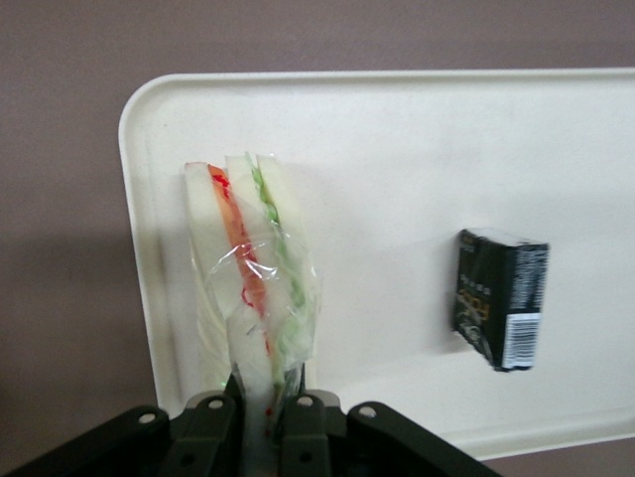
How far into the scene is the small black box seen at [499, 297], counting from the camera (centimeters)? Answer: about 22 centimeters
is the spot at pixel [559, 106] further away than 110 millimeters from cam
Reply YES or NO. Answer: YES
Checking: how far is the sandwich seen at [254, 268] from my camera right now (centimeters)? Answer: about 15 centimeters
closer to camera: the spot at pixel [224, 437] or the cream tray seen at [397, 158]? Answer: the spot at pixel [224, 437]
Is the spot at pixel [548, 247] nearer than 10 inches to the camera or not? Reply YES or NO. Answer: YES
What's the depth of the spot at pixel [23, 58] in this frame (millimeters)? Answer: about 198 millimeters
